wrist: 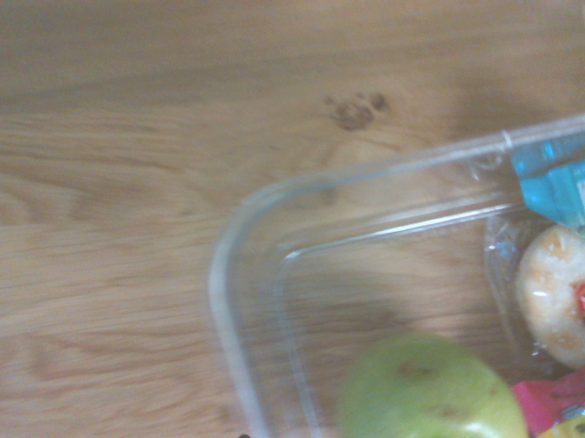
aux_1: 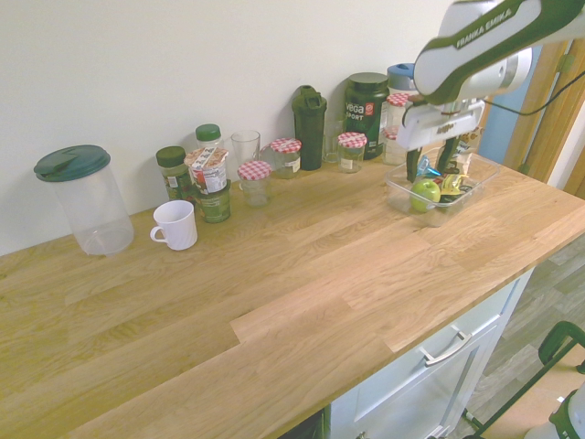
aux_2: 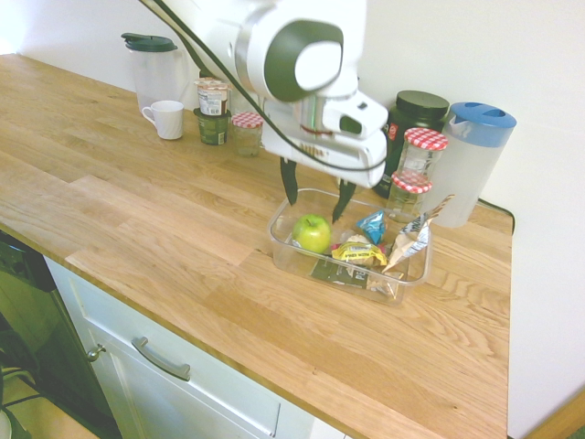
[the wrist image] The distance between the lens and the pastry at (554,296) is 26.7cm.
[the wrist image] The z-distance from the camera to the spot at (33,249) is 26.7cm.
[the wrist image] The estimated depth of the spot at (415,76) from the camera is 28.3cm.
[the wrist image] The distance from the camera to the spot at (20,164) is 26.8cm.
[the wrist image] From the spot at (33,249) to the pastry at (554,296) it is 25.0cm.
